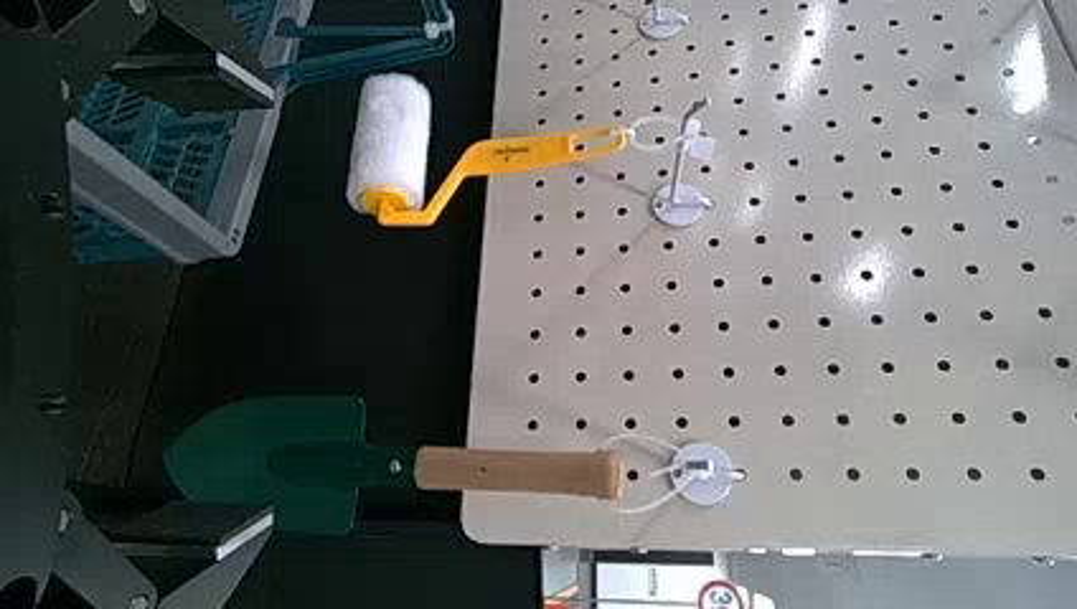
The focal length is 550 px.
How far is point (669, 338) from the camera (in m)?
0.335
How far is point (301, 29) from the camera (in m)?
0.355
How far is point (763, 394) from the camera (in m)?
0.312
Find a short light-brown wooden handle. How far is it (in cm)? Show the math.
Position in the image: (585, 475)
Opposite edges: (415, 469), (623, 476)
Span in pixels = √((623 − 415)² + (476 − 469)²) = 208 px
Real span ≈ 8.9 cm
Depth = focal length × real span / span in pixels = 550 × 8.9 / 208 = 23.5 cm
